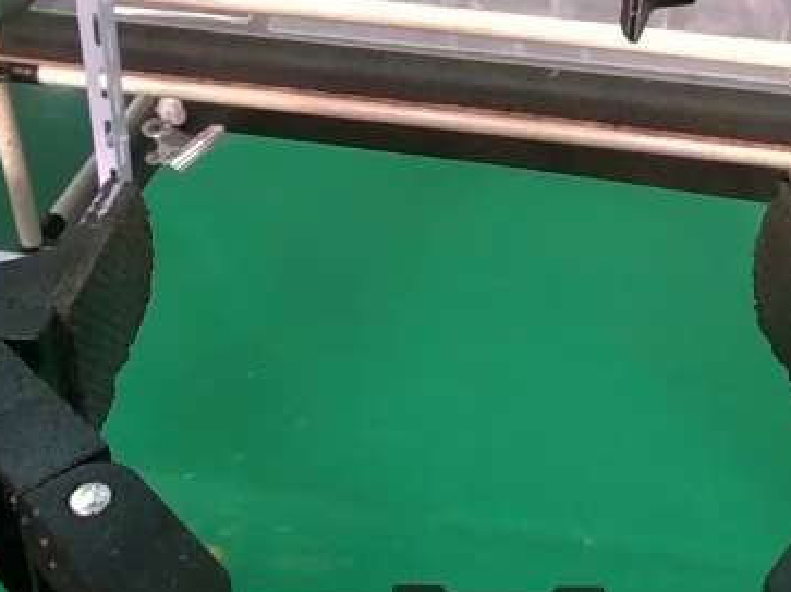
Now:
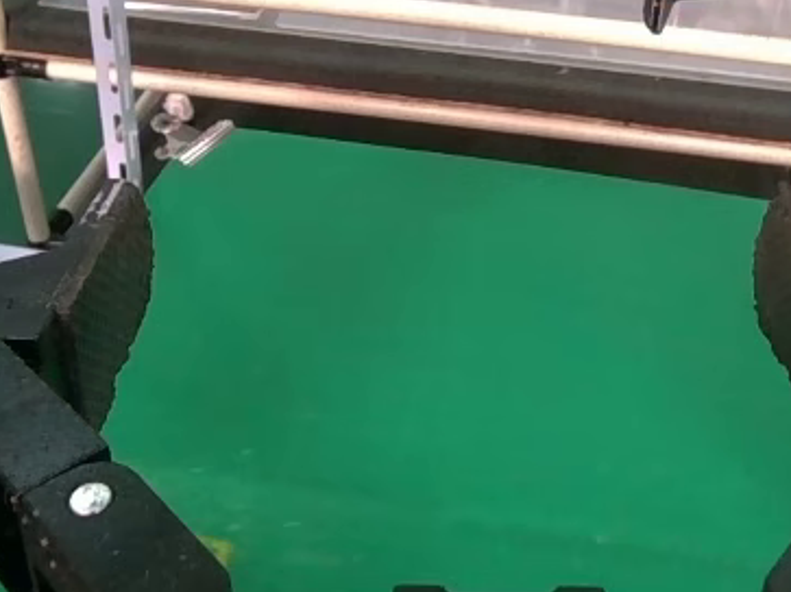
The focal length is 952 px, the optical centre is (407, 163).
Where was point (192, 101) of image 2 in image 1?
[185, 105]
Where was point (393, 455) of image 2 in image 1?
[383, 460]
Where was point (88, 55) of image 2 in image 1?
[78, 60]
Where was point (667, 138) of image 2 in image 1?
[658, 140]
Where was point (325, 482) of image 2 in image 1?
[315, 486]
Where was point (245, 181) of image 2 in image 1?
[238, 185]
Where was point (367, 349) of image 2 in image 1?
[357, 353]
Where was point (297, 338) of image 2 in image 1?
[287, 343]
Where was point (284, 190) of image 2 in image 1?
[274, 195]
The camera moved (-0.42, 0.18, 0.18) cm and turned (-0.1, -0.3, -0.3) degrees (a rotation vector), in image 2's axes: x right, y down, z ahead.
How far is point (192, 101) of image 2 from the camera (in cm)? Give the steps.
Same point in image 1: (185, 105)
Lens distortion: small
Corrected for the turn = (185, 105) rotated by (0.1, 0.3, 0.3) degrees = (191, 102)
Shift in x = 191 − 192 = -1 px, too small to triangulate
Estimated depth ≈ 107.7 cm
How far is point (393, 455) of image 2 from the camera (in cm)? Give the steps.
Same point in image 1: (383, 460)
Lens distortion: small
Corrected for the turn = (383, 460) rotated by (0.1, 0.3, 0.3) degrees = (386, 458)
Shift in x = 386 − 393 = -7 px, too small to triangulate
Estimated depth ≈ 57.0 cm
